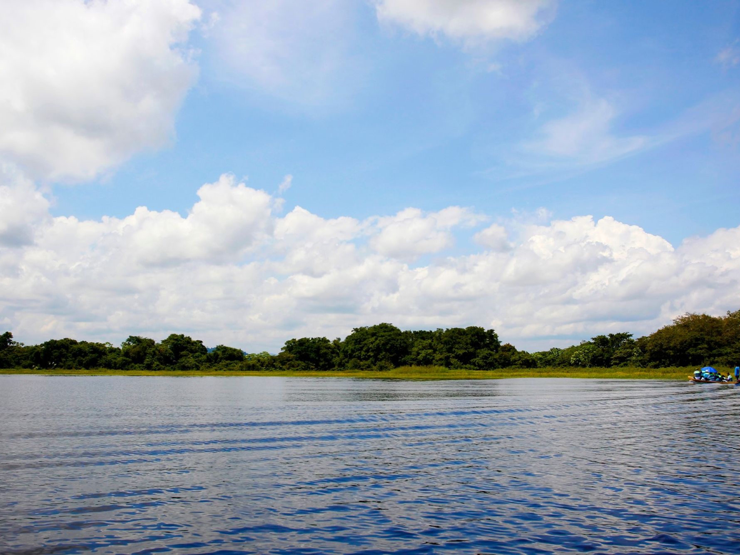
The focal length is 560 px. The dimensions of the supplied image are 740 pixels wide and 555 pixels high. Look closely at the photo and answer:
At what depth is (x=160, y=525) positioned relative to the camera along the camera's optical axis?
1316 centimetres

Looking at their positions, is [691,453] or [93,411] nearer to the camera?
[691,453]

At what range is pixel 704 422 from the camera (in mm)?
34384

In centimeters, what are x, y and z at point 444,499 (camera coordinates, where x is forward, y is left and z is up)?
(1583, -209, -630)

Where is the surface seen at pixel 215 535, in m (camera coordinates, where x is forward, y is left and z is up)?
(12.56, 3.48, -5.84)

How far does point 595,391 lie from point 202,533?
60.0 meters

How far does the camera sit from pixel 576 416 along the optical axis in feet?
121

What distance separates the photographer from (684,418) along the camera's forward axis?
120ft

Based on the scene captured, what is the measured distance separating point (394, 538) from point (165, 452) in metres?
13.3

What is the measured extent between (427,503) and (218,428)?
17.3m

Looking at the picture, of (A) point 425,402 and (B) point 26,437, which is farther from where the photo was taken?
(A) point 425,402

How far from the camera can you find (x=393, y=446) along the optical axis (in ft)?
80.8

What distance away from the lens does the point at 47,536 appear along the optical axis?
12.2 meters

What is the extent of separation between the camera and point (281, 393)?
60.2m

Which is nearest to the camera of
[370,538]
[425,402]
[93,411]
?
[370,538]

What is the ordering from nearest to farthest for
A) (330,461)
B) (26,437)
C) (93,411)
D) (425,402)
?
(330,461) → (26,437) → (93,411) → (425,402)

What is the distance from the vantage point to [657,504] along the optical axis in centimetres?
1549

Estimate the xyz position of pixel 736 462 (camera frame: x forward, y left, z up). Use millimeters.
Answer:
(21267, -13813, -7006)

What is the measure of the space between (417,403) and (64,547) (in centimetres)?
3669

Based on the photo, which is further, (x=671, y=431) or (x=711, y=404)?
(x=711, y=404)

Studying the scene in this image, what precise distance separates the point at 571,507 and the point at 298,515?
726 cm

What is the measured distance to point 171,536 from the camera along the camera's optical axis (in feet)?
40.7

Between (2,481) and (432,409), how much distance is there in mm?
28264
